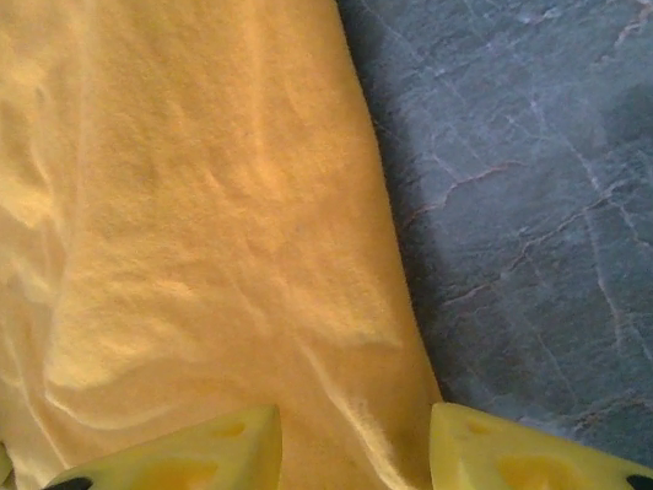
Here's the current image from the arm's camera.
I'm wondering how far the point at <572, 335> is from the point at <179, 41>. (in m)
0.116m
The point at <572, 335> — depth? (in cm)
9.0cm
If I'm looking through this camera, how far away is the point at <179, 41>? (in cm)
12.6cm
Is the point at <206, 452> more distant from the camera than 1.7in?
Yes
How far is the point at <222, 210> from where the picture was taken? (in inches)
5.1in
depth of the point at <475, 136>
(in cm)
9.4cm
